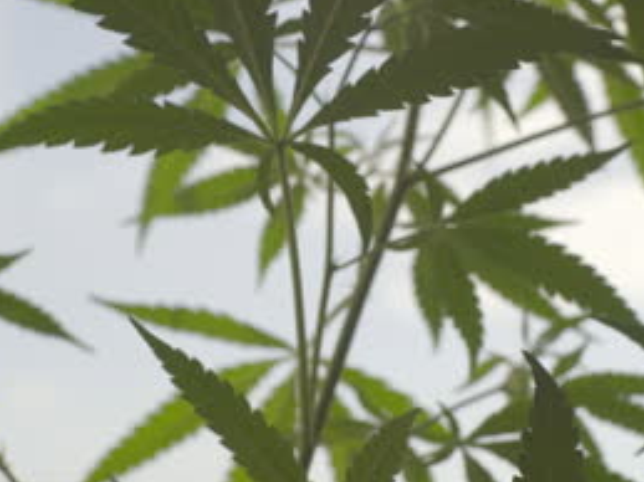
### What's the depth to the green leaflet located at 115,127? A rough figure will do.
19 in

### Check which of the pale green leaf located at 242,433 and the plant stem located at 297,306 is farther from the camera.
the plant stem

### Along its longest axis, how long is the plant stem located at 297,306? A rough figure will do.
4 in

